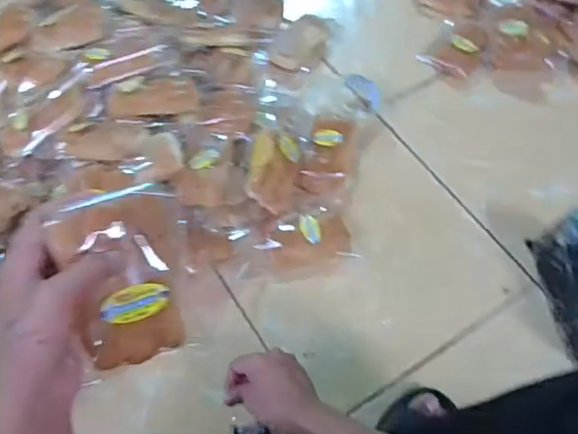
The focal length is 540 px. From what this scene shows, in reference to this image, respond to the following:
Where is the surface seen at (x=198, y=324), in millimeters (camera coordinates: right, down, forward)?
(-134, 159, 792)

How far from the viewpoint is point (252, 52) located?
1.042 meters

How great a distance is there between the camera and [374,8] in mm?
1141

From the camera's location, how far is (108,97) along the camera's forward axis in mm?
870

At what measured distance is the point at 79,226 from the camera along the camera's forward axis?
1.245 ft

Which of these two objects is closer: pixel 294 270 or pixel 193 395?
pixel 193 395

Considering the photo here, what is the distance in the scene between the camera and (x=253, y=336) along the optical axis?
792mm

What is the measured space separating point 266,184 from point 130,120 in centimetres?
24.7

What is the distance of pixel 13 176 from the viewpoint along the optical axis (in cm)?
83.2

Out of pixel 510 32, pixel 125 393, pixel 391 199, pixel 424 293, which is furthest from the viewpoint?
pixel 510 32

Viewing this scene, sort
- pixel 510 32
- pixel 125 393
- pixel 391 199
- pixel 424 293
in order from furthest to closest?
1. pixel 510 32
2. pixel 391 199
3. pixel 424 293
4. pixel 125 393

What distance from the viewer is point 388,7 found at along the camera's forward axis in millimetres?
1123

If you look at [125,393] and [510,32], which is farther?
[510,32]

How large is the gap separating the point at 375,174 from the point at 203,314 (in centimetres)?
37.3

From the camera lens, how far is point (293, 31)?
3.515ft

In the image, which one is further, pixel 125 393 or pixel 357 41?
pixel 357 41

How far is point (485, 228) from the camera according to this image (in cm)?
90.2

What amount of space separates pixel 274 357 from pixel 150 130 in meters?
0.422

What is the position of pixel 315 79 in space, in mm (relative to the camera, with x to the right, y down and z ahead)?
(46, -249, 984)

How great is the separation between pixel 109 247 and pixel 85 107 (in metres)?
0.557

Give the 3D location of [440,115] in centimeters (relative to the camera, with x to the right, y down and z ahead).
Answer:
(28.3, -18.9, 102.9)

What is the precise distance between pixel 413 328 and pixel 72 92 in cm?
64.7

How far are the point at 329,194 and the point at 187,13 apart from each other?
46.6 cm
